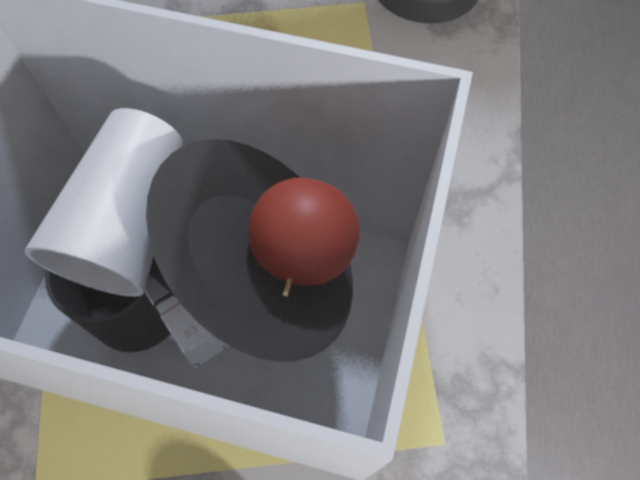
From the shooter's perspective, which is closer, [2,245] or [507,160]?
[2,245]

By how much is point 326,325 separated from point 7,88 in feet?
0.880

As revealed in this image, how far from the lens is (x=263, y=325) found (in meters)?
0.339

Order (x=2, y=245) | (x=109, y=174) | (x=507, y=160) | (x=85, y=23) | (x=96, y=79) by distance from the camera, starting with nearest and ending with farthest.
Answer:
(x=109, y=174), (x=85, y=23), (x=96, y=79), (x=2, y=245), (x=507, y=160)

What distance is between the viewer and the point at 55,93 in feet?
1.466

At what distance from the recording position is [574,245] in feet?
5.024

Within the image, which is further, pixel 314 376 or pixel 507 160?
pixel 507 160

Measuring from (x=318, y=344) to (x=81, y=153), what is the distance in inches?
11.79

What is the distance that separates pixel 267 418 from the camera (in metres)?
0.250

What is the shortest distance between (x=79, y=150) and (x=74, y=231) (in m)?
0.228

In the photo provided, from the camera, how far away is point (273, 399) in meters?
0.466

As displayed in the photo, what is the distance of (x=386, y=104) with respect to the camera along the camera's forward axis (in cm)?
35.6

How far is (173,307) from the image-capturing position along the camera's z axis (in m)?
0.370

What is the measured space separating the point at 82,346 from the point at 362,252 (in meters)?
0.240

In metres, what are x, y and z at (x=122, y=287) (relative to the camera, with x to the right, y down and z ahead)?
(-0.119, 0.029, 0.365)

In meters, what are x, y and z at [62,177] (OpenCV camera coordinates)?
(-0.213, -0.052, 0.500)

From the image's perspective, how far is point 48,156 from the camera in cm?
47.4
